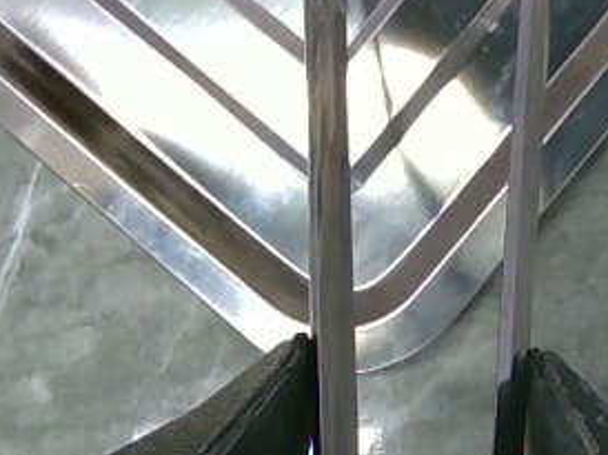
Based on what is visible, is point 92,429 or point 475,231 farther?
point 92,429

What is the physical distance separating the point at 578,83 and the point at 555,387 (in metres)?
0.123

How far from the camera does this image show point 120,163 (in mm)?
244

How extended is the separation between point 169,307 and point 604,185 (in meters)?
0.122

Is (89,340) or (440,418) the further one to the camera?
(89,340)

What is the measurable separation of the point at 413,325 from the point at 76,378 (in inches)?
3.77

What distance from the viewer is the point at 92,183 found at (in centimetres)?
24.1

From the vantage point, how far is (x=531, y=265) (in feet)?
0.722

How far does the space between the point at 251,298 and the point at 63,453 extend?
0.071 metres

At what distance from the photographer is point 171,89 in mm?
247

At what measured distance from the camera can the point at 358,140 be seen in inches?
9.23

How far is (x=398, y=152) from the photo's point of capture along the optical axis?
0.232m

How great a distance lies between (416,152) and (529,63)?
38 mm

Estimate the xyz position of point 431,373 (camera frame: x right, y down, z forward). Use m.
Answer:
(0.034, 0.039, 0.229)

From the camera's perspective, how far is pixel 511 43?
22.5 cm

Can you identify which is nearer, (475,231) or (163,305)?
(475,231)

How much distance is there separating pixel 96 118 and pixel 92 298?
4.9 cm

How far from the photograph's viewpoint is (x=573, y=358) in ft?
0.722

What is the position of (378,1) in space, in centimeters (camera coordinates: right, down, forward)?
(2.0, -6.0, 23.4)

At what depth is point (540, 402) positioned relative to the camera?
0.401 feet

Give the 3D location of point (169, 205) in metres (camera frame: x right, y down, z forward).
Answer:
(-0.035, -0.006, 0.241)
